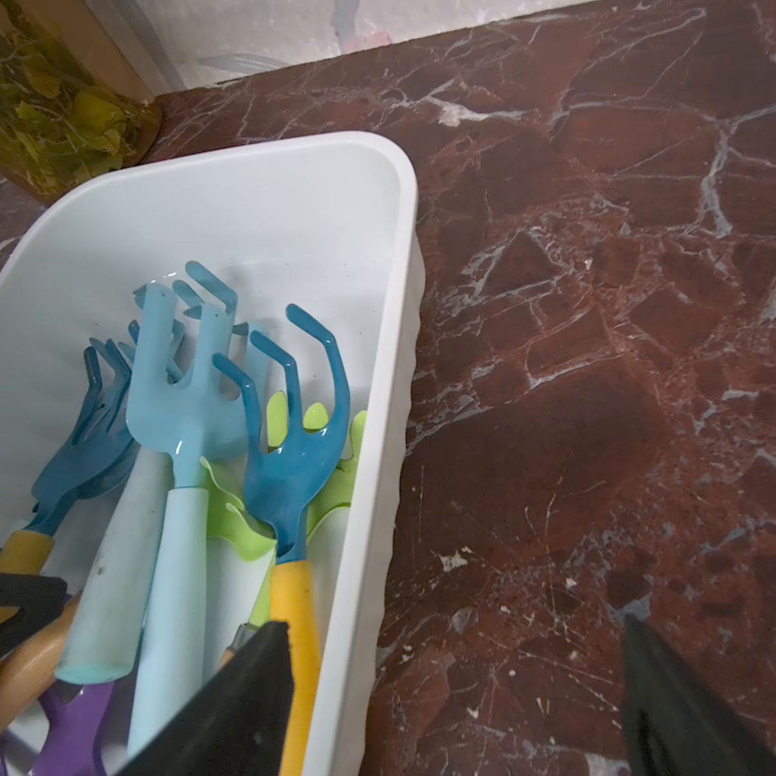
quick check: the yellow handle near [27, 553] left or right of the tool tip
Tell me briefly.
Left, no doubt.
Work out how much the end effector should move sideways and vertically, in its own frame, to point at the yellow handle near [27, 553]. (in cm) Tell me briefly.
The gripper should go 20.3 centimeters left and 6.9 centimeters down.
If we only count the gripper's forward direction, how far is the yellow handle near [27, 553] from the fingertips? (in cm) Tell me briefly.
8.9 centimeters more.
